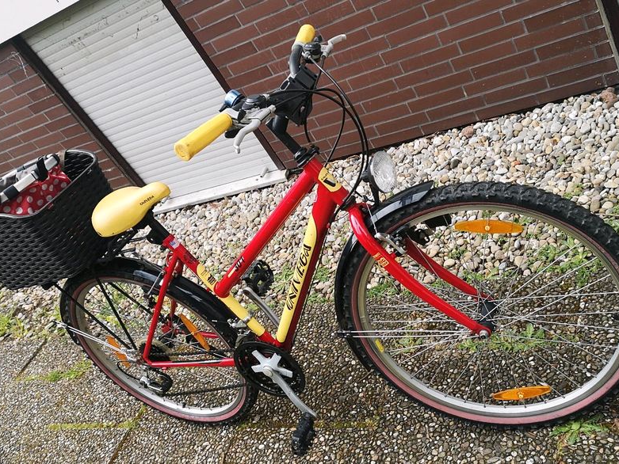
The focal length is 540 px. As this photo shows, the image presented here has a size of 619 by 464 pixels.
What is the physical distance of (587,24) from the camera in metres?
3.30

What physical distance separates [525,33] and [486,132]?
68cm

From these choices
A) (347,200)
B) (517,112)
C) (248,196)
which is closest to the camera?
(347,200)

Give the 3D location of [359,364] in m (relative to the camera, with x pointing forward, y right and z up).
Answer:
(2.77, 0.26, -0.68)

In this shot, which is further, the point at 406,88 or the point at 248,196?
the point at 248,196

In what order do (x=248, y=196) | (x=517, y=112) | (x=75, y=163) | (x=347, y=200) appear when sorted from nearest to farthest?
(x=347, y=200) → (x=75, y=163) → (x=517, y=112) → (x=248, y=196)

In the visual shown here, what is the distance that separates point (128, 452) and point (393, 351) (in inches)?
63.2

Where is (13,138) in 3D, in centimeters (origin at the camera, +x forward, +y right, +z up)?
(488, -268, 85)

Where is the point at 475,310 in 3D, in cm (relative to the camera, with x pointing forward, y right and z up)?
(209, 64, -31)

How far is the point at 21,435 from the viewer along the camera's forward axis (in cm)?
331

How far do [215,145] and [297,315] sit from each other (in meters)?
2.69

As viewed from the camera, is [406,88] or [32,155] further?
[32,155]

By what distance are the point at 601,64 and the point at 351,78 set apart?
1634mm

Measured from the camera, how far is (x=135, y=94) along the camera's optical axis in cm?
448

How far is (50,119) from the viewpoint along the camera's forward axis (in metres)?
4.67

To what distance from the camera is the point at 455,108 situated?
389 cm

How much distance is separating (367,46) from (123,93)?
2108 millimetres

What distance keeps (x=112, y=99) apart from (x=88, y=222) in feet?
8.47

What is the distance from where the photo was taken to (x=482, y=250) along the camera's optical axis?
303cm

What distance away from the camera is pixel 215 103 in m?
4.39

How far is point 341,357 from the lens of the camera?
9.35 feet

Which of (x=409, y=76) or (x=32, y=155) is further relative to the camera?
(x=32, y=155)

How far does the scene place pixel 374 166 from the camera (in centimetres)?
179
